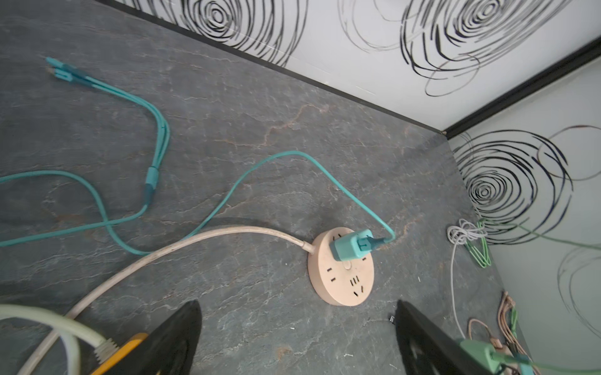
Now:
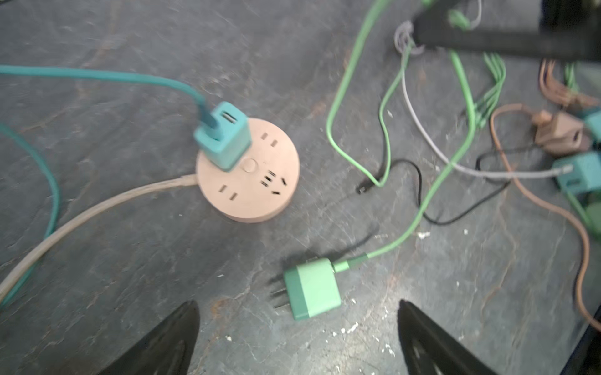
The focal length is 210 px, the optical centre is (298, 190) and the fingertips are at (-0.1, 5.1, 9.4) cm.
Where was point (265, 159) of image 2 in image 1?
[357, 267]
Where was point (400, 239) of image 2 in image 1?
out of view
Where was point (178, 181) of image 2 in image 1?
[301, 243]
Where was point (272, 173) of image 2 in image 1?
[357, 279]
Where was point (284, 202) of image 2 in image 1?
[358, 304]
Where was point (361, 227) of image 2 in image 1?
[384, 350]
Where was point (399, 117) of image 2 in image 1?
[423, 285]
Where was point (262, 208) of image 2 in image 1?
[344, 299]
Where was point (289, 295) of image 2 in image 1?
out of view
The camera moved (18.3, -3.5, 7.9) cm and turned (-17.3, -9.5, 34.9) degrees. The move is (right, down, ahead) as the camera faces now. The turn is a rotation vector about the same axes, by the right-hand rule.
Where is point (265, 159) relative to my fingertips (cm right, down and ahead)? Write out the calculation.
Same point in image 1: (357, 267)
Lens distortion: small
Corrected for the turn = (357, 267) rotated by (17.3, 9.5, -34.9) degrees = (409, 148)
Disparity in x = 409 - 265 = 144 px
Pixels from centre = 409 - 298 = 111 px
Depth = (focal length · move right - pixels from centre · move ahead) / disparity = (210 · 18.3 - 111 · 7.9) / 144 = (3843 - 876.9) / 144 = 2966.1 / 144 = 20.6 cm
Right of the camera ≈ -3.2 cm
Down from the camera ≈ -2.8 cm
Offset = (right, down, depth) - fingertips = (-3.2, -2.8, 20.6) - (-0.1, 5.1, 9.4) = (-3.1, -7.9, 11.2) cm
If I closed now, would that point be between the fingertips? no
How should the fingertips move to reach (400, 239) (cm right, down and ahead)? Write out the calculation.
Same point in image 1: out of view, so can't triangulate
Depth ≈ 23.8 cm
Right of the camera ≈ 11.6 cm
Down from the camera ≈ 5.3 cm
Offset = (right, down, depth) - fingertips = (11.6, 5.3, 23.8) - (-0.1, 5.1, 9.4) = (11.7, 0.2, 14.4) cm
If I closed now, would that point be between the fingertips? no
